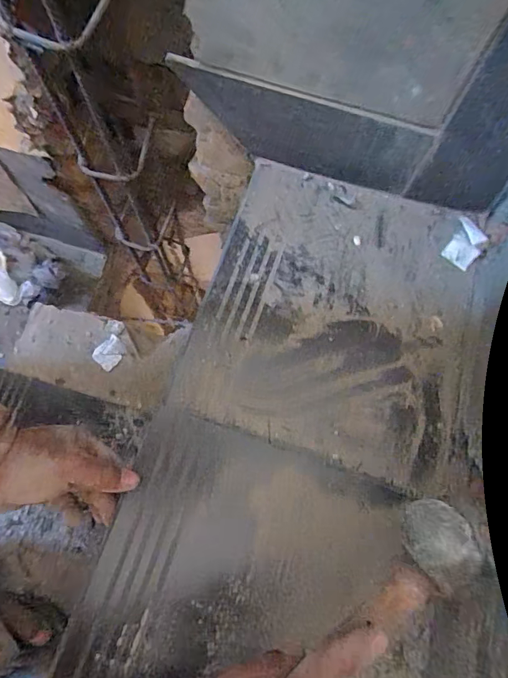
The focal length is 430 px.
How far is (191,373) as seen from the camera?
0.420 meters

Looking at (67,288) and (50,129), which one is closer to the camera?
(50,129)

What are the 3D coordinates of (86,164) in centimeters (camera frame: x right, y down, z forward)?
(-21.5, -22.3, 55.1)

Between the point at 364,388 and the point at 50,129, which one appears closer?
the point at 364,388

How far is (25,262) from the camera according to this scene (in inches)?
31.51

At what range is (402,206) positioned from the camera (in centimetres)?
47.1

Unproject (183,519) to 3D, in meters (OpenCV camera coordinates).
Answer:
(-0.063, 0.161, 0.384)

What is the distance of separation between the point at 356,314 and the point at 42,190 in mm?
554

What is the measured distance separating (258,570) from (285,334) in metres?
0.215

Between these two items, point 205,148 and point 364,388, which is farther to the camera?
point 205,148

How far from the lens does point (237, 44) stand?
1.194ft

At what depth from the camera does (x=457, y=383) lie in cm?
42.0

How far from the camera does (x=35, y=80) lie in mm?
459

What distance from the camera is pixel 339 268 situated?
1.478ft

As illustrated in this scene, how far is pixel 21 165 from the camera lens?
63.5cm

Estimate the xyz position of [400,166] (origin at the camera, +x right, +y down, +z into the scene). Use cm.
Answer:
(14.7, -17.4, 43.5)

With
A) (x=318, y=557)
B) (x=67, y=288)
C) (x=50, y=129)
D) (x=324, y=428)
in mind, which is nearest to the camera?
(x=318, y=557)

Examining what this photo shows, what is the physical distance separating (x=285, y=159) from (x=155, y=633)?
466 mm

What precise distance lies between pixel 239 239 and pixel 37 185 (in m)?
0.415

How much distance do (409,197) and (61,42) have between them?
0.362 meters

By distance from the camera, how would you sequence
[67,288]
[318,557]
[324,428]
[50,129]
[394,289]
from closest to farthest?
[318,557] → [324,428] → [394,289] → [50,129] → [67,288]

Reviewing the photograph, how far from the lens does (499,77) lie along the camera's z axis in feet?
1.078

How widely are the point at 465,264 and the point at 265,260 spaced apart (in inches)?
8.23
